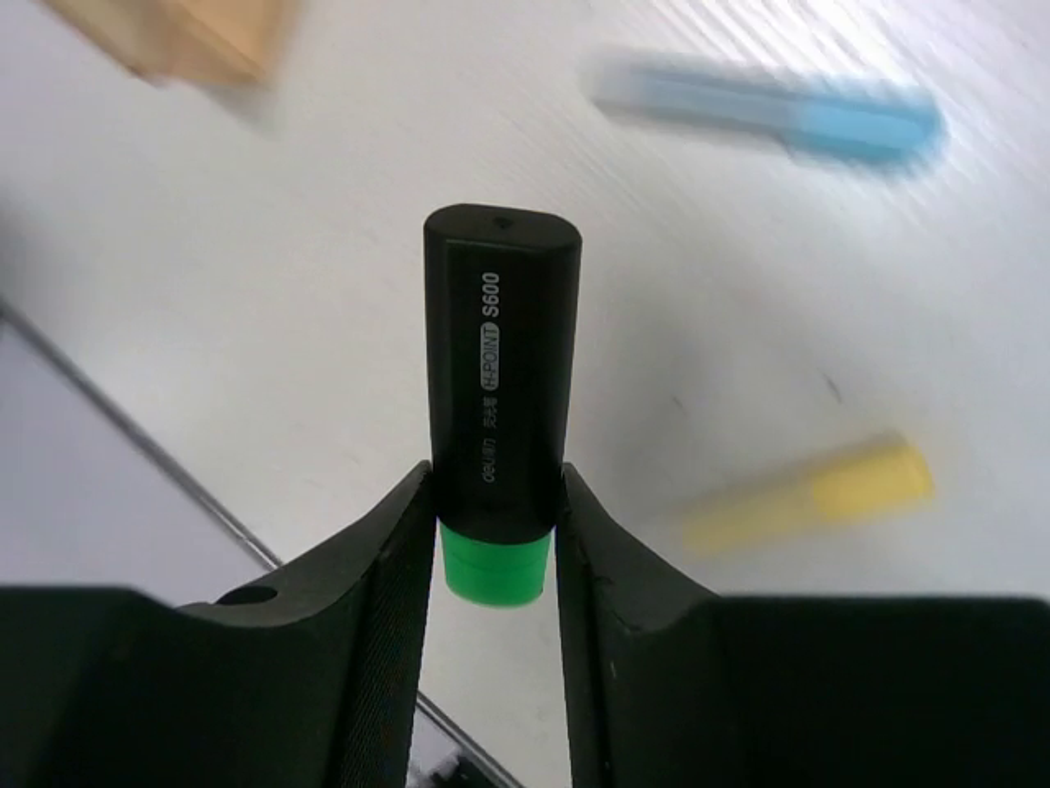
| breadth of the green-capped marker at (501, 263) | 2.6 cm. |
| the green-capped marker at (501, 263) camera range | 9.9 cm. |
